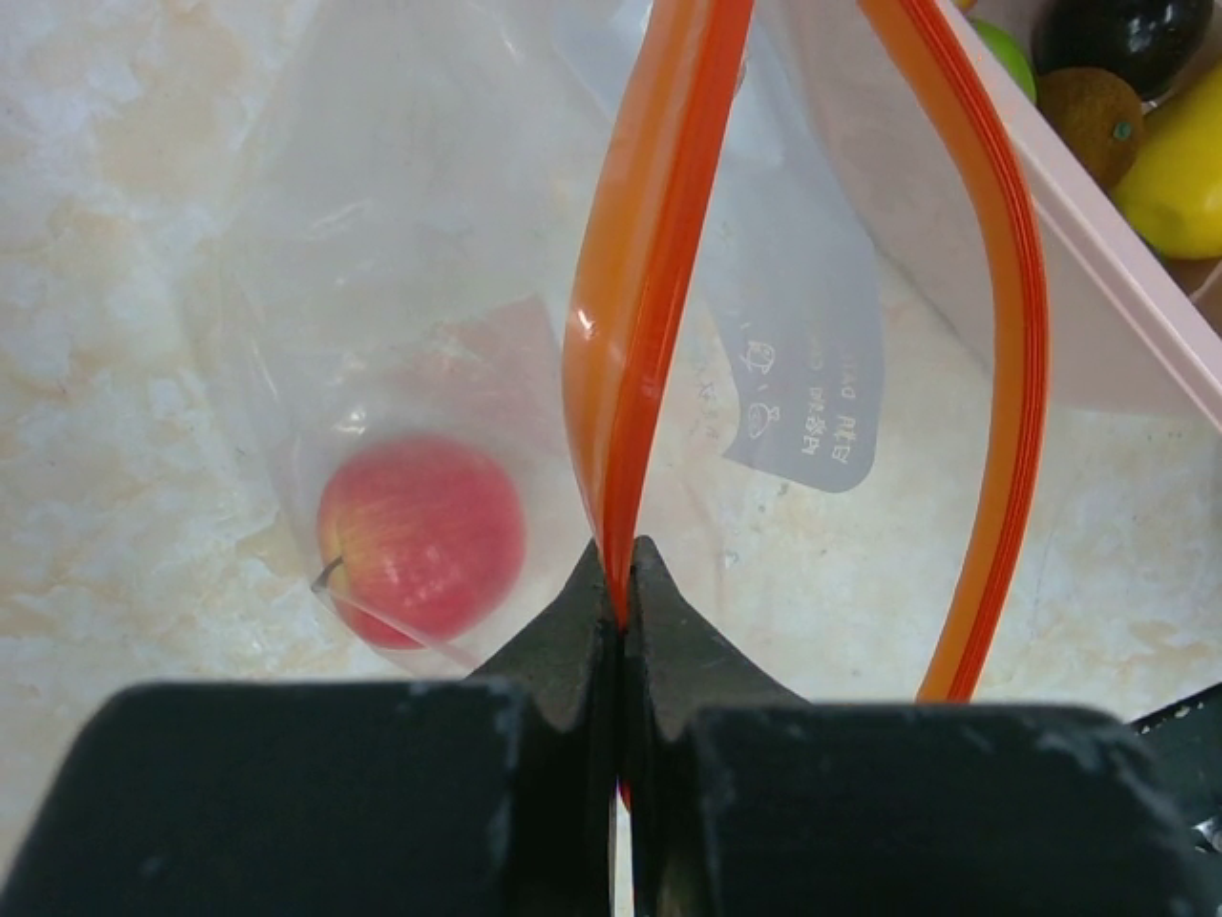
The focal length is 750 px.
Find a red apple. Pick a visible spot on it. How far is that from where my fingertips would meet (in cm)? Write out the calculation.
Where the fingertips would meet: at (625, 555), depth ≈ 14.9 cm
Red apple: at (422, 524), depth ≈ 32.9 cm
Ahead = object depth - fingertip depth = 32.9 - 14.9 = 18.0 cm
Right of the fingertips ≈ -8.8 cm
Down from the fingertips ≈ 0.9 cm
Total distance = sqrt(ahead^2 + right^2 + down^2) = sqrt(18.0^2 + (-8.8)^2 + 0.9^2) = 20.1 cm
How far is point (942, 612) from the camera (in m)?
0.376
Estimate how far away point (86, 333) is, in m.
0.309
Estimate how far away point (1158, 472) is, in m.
0.390
